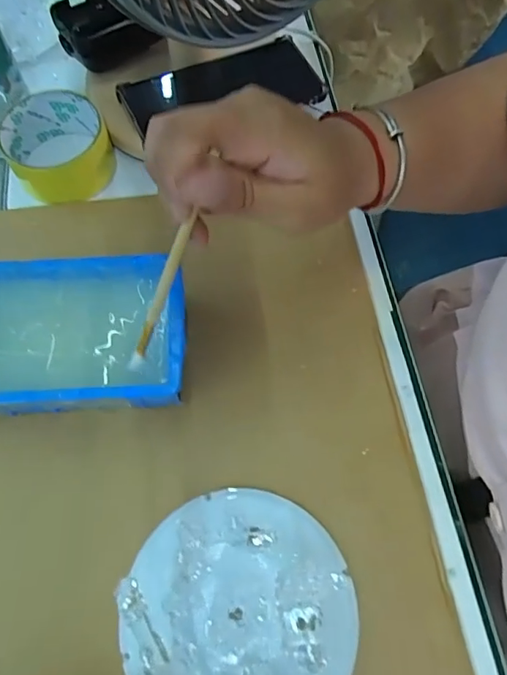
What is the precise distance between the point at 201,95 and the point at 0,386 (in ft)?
1.004

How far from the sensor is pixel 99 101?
1.360 ft

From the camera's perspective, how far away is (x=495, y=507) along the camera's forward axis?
10.61 inches

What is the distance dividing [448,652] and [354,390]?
0.518 feet

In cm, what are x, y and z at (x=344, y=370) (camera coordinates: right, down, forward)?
(6.5, 2.3, 36.1)

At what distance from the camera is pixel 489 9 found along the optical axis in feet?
2.805

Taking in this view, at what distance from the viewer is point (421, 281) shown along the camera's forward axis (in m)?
0.560

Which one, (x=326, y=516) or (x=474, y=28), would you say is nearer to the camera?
(x=326, y=516)

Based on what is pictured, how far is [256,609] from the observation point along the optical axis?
11.14 inches

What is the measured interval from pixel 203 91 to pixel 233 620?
1.340 ft

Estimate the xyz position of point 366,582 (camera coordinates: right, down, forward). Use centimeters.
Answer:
(6.6, 14.4, 30.6)

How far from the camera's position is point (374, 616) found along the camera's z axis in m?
0.299

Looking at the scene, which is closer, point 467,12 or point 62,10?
point 62,10

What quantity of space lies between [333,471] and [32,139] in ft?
1.213

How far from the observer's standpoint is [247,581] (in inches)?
11.37

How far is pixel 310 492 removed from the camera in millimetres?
324

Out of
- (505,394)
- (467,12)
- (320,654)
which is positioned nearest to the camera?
(505,394)

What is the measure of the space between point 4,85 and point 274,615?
422mm

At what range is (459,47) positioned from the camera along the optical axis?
95.9 cm

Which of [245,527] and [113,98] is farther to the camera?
[113,98]

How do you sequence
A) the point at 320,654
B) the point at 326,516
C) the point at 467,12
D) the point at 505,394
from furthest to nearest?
the point at 467,12, the point at 326,516, the point at 320,654, the point at 505,394

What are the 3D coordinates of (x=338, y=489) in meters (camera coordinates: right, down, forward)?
(0.054, 0.096, 0.326)

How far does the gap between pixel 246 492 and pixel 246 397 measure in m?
0.065
